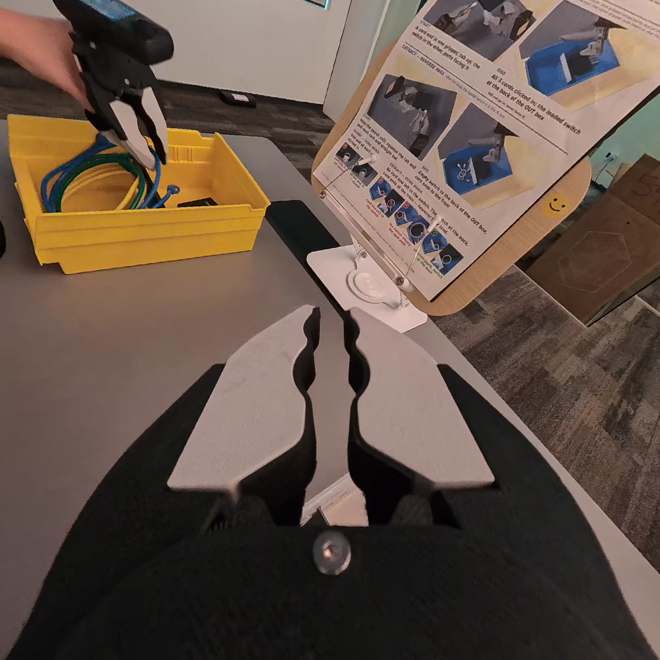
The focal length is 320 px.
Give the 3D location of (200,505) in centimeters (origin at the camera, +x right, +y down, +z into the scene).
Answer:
(-2.4, 3.3, 6.1)

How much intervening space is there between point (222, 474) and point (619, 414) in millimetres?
2459

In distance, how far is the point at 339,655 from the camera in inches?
1.60

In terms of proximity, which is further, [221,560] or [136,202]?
[136,202]

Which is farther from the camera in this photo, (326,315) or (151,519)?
(326,315)

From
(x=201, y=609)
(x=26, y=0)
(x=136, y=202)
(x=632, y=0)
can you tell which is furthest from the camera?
(x=26, y=0)

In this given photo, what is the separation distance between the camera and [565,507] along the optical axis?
0.194ft

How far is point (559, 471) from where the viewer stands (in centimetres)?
49.3

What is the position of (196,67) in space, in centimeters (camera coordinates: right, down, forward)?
(-102.8, -204.1, 251.0)

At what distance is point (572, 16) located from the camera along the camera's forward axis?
1.052ft

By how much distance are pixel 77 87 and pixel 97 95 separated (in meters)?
0.05

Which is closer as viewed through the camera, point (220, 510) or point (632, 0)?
point (220, 510)

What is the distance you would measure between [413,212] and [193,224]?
305mm

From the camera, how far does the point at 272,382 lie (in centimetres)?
9.0

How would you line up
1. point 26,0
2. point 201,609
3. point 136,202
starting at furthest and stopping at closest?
point 26,0 → point 136,202 → point 201,609

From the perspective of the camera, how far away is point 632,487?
1.50 meters

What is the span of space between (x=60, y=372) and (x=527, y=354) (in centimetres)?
211.3

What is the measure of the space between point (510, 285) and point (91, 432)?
257.8 cm

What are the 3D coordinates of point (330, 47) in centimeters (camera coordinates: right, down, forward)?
(1.5, -260.5, 294.2)

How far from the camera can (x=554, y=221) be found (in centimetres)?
33.3

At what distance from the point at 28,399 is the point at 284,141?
2.79m

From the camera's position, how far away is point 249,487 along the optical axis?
0.07 m

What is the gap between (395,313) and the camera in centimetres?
59.0
